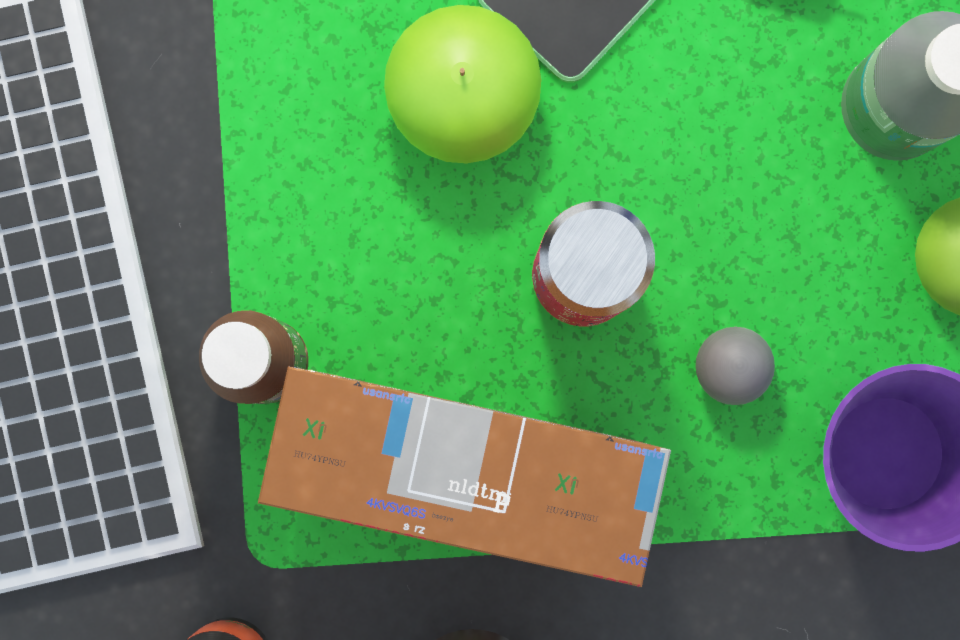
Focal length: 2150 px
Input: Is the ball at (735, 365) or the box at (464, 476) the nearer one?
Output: box
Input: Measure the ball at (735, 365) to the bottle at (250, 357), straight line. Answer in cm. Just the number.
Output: 25.1
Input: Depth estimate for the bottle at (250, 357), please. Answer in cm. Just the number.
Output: 96.9
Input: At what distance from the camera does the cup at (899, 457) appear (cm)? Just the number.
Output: 110.3
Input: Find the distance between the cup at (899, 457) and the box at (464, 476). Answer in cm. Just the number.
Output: 30.4
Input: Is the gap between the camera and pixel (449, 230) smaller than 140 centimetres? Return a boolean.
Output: True
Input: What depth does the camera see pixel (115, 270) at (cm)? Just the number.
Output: 109.5
